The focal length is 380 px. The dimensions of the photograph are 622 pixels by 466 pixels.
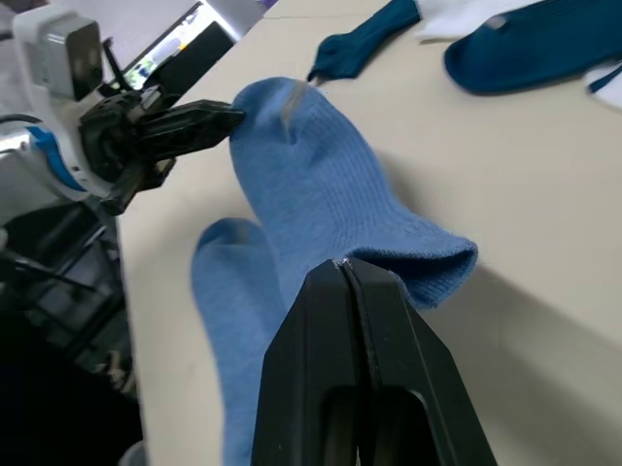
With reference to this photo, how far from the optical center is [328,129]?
0.214 meters

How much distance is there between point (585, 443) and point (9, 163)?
0.349 meters

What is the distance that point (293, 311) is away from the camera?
71mm

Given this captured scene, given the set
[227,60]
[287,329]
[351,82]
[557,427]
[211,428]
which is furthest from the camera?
[227,60]

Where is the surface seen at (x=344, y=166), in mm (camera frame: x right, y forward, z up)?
(18, 206, 35)

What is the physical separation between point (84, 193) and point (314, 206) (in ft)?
0.629

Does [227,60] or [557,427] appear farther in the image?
[227,60]

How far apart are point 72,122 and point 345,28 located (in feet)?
1.020

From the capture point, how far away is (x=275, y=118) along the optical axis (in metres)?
0.233

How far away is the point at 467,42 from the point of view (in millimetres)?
263

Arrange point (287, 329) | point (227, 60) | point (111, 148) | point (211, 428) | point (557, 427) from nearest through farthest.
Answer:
point (287, 329)
point (557, 427)
point (211, 428)
point (111, 148)
point (227, 60)

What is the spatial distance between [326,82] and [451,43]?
12.6cm

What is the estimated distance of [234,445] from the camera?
0.184 m

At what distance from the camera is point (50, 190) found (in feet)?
0.914

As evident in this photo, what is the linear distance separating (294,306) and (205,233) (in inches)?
10.25

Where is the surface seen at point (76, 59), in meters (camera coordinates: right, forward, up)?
(-0.139, 0.221, 0.102)

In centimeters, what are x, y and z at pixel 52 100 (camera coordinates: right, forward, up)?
(-15.9, 22.9, 8.0)

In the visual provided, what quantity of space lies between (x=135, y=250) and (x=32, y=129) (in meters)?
0.174

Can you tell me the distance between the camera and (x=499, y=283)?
0.542ft

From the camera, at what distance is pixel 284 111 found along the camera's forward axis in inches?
8.92

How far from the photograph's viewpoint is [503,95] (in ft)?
0.762

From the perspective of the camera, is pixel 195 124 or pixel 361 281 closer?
pixel 361 281
